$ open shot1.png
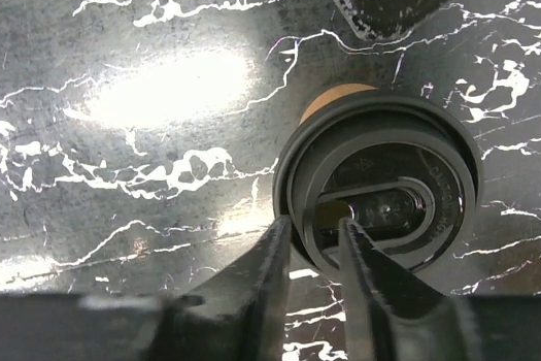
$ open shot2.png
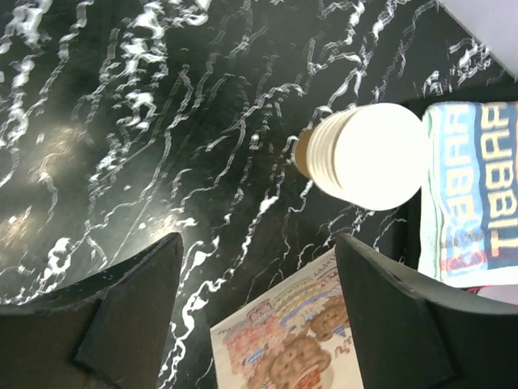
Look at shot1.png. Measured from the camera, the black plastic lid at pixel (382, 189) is 6 inches away.
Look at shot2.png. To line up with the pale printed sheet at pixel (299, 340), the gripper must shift right.
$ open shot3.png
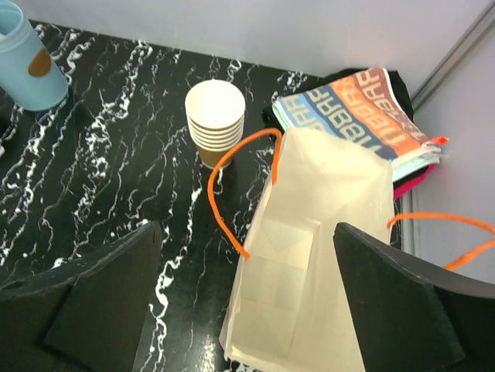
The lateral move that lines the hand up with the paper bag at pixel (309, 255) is 4 inches to the right.
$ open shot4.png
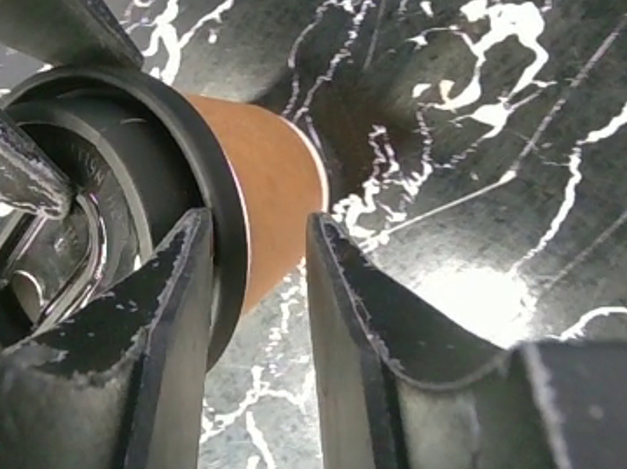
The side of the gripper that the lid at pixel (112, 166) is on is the left.
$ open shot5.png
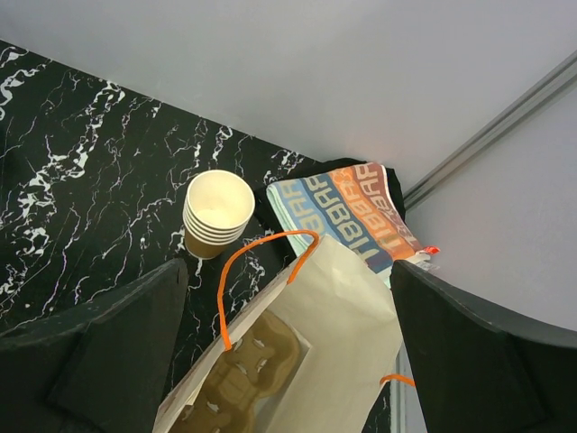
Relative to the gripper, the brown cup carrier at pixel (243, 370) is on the left.
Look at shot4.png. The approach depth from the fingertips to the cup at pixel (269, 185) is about 1 inch.
